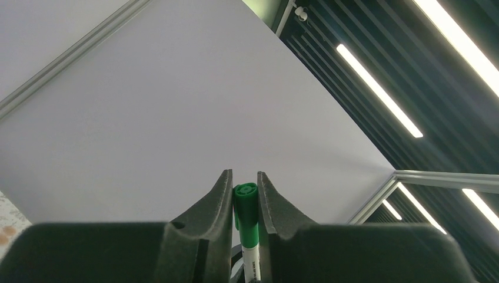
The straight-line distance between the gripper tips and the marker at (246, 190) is 1.6cm.
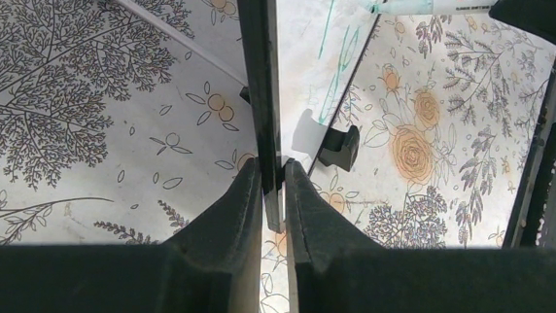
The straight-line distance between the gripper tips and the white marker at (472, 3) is 13.2cm.
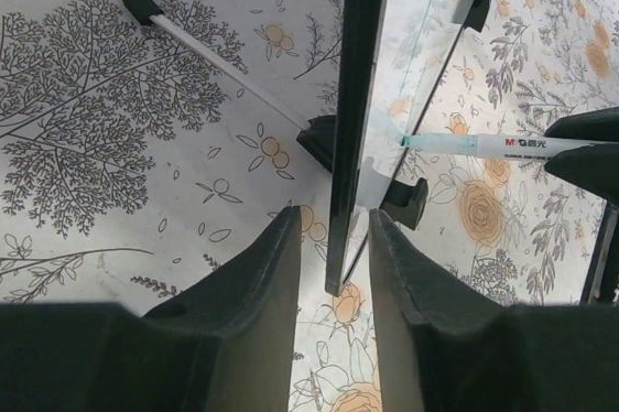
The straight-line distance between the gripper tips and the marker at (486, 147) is 7.3cm.
